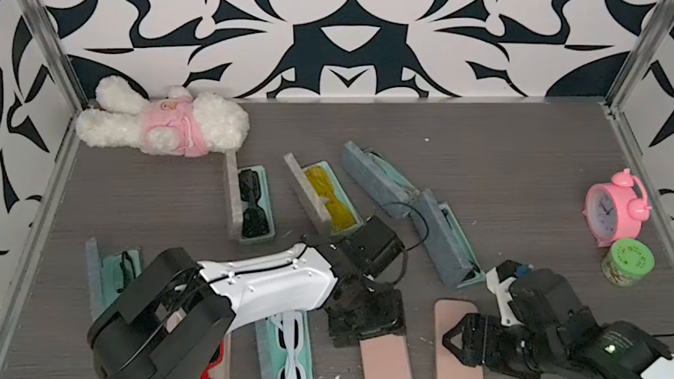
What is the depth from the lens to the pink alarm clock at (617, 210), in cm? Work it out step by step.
True size: about 12.5 cm
Opposite edges: (586, 225), (648, 194)
Apparent size = sqrt((648 - 586)^2 + (225 - 194)^2) = 69 px
Focal length: about 570 px
Distance = focal length * true size / apparent size = 570 * 12.5 / 69 = 103.3 cm
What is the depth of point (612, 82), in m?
1.24
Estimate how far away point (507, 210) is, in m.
1.04
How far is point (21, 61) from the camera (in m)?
1.05
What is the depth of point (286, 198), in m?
1.06
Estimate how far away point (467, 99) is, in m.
1.26
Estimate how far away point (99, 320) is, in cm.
50.9
